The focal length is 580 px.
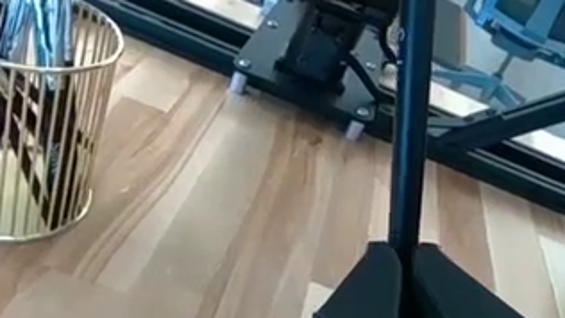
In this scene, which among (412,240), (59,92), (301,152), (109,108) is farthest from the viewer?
(301,152)

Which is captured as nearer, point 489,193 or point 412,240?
point 412,240

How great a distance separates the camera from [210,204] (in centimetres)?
37.7

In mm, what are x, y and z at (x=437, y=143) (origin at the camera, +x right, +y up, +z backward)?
(140, 14, -511)

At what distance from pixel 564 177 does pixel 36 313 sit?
477 mm

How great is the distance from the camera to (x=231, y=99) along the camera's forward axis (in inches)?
19.38

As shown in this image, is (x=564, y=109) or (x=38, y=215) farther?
(x=564, y=109)

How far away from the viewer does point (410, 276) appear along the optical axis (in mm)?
90

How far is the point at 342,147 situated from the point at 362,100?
54 mm

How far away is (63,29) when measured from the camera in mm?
295

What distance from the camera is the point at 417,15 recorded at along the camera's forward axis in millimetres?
97

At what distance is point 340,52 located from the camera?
49.1 cm

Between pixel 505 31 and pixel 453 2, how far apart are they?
92.2cm

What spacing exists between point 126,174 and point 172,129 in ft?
0.210

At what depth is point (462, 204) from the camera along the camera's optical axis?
1.561ft

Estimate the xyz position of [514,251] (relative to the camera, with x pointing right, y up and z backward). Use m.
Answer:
(0.186, -0.074, -0.445)

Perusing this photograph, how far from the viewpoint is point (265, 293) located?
1.082 ft

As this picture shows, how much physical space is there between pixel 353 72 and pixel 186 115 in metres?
0.175

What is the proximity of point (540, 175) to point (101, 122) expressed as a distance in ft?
1.311

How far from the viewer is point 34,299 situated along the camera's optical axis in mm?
284

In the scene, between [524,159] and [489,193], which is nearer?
[489,193]

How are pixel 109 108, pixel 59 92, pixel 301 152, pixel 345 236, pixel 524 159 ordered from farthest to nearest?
pixel 524 159 → pixel 301 152 → pixel 109 108 → pixel 345 236 → pixel 59 92

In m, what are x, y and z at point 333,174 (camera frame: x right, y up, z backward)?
(0.041, -0.012, -0.452)
